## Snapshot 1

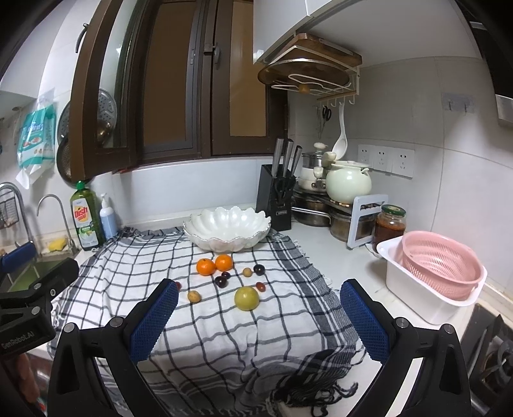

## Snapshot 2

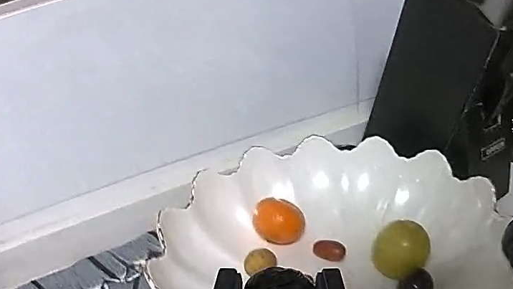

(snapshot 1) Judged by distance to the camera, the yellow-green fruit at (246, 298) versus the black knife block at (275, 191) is closer.
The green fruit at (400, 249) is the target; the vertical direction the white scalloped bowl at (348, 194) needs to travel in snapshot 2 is down.
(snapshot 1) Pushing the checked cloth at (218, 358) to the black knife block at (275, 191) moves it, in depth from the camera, farther
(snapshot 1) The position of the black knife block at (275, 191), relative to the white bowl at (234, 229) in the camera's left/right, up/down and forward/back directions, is 5.7 inches to the right, 5.1 inches up and 1.9 inches back.
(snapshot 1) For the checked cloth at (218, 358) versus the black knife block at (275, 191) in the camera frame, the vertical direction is down.
